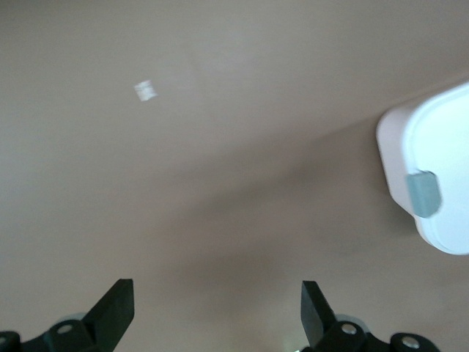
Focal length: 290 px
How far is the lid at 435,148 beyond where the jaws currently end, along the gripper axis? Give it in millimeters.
Approx. 217 mm.
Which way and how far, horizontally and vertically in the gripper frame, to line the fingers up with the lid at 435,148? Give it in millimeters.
Right by 273 mm and up by 84 mm.
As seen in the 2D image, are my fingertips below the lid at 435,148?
Yes.
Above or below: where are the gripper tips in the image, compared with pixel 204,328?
Above.
